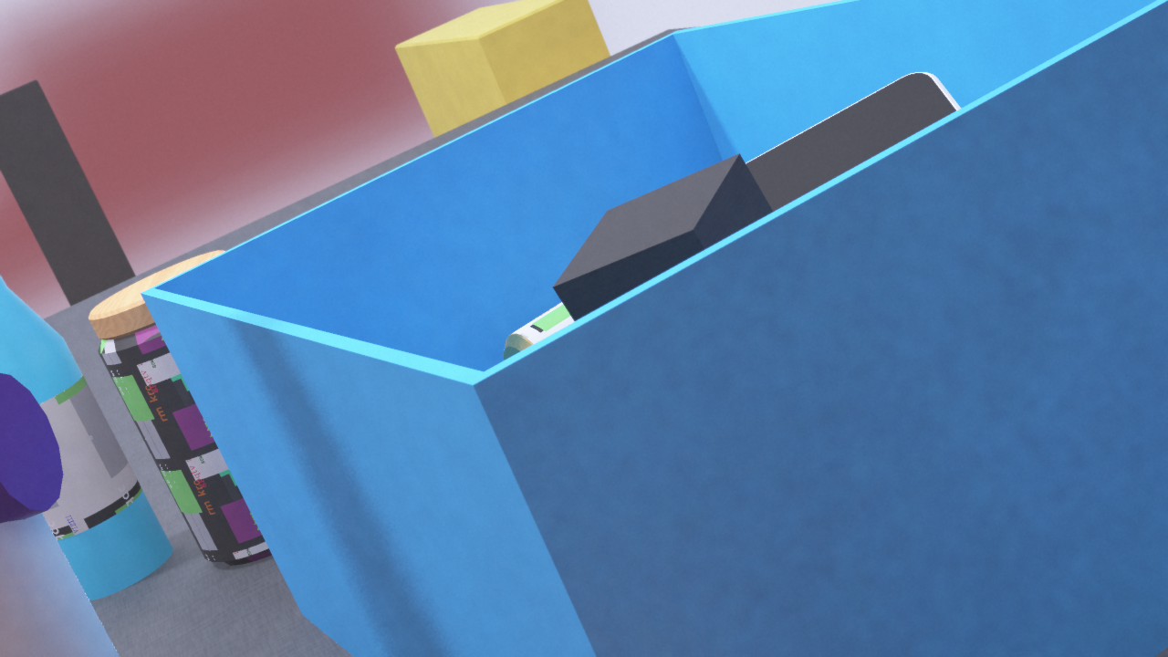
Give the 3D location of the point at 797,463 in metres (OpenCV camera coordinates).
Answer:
(0.054, 0.034, 0.420)

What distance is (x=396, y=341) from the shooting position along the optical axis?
788 mm

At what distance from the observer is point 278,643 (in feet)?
2.50

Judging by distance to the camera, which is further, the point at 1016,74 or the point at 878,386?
the point at 1016,74

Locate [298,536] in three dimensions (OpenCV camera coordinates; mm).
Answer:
(-118, 86, 686)

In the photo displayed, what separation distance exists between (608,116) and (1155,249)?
399mm

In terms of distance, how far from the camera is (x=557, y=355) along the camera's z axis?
389 millimetres

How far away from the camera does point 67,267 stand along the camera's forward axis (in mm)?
3716

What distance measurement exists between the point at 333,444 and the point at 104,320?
355 mm

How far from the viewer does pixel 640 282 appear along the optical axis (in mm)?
479

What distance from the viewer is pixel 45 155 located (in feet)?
12.04

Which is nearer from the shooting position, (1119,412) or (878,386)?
(878,386)

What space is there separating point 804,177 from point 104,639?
32.7cm

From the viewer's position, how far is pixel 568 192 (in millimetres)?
821

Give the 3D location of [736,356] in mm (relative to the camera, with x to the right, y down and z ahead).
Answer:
(38, 7, 410)

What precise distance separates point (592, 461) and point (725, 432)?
0.121ft

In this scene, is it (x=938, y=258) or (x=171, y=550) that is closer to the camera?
(x=938, y=258)

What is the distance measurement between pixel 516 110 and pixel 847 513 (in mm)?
421

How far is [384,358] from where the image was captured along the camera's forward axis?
44.0 cm

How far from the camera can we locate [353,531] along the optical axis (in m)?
0.58

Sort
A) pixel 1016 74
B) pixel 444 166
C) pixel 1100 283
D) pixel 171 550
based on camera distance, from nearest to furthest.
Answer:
pixel 1100 283 → pixel 1016 74 → pixel 444 166 → pixel 171 550

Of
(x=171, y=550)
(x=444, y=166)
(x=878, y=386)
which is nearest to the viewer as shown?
(x=878, y=386)

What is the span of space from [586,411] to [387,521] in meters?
0.15
